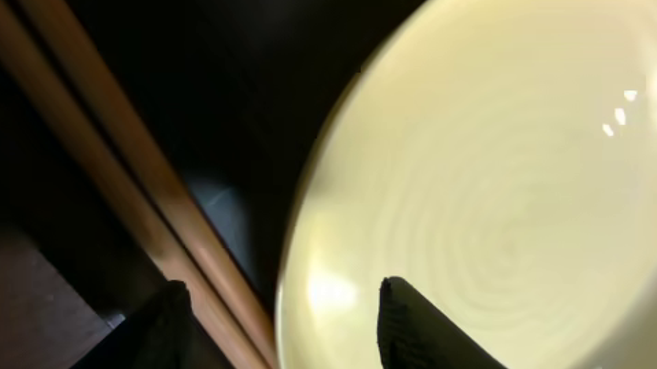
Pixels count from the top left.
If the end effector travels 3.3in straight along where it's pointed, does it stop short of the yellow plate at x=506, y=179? no
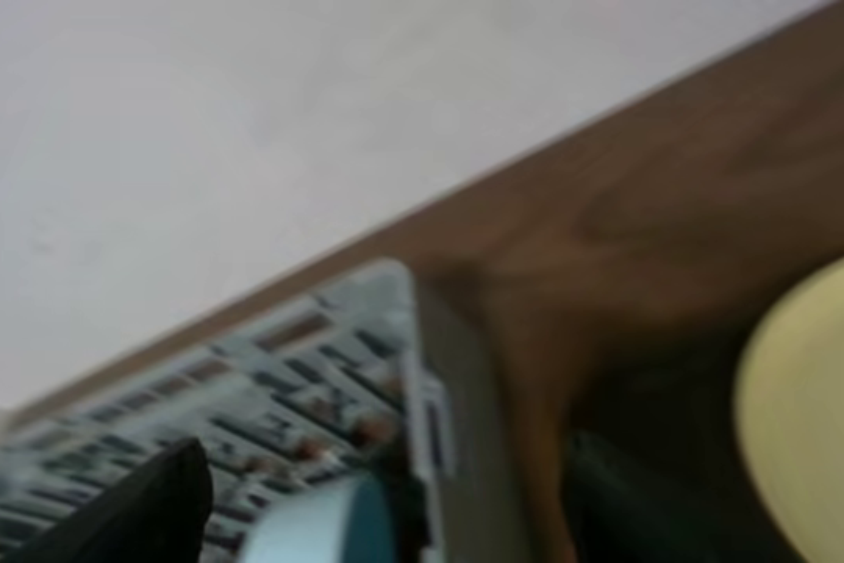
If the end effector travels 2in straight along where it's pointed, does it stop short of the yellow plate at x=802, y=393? yes
